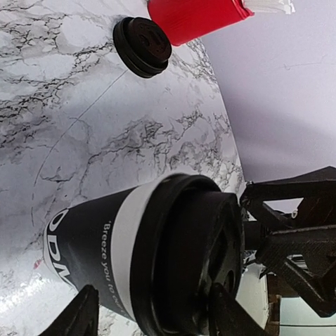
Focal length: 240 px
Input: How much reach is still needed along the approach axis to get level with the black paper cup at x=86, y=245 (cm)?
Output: Around 1.9 cm to go.
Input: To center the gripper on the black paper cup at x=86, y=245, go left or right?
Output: Left.
